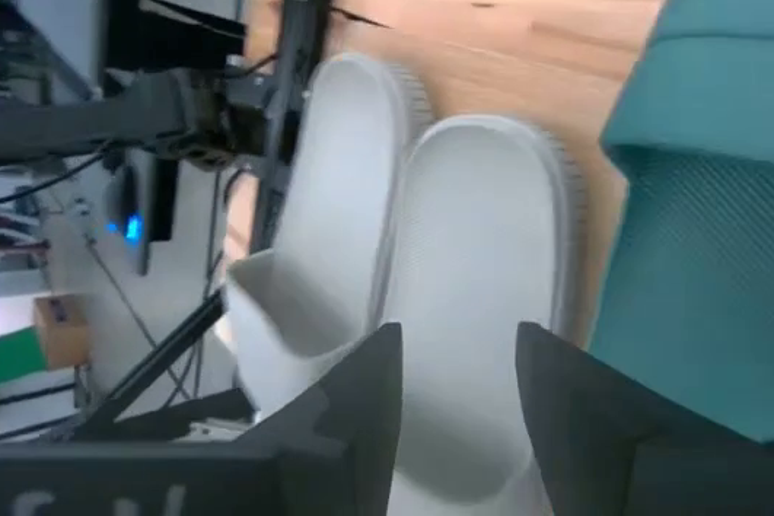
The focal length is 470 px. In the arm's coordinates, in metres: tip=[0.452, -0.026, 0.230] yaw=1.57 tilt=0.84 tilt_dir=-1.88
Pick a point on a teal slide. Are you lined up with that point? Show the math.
Teal slide: at (742, 324)
Going straight down, the gripper lands at: (603, 295)
Error right in the picture: about 0.039 m
Error up in the picture: about -0.002 m
Picture right, in the arm's axes = (cos(yaw), sin(yaw)) = (cos(1.57), sin(1.57)) = (0.001, 1.000)
Picture up, in the arm's axes = (-sin(yaw), cos(yaw)) = (-1.000, 0.001)
Move = error right * picture right + error up * picture up = 0.039 * (0.001, 1.000) + (-0.002) * (-1.000, 0.001) = (0.002, 0.039) m
Target = tip + move = (0.452, -0.026) + (0.002, 0.039) = (0.454, 0.013) m
Distance to move = sqrt(0.002^2 + 0.039^2) = 0.039 m
Lined up (within 0.02 m)? 0.039 >= 0.02, so no
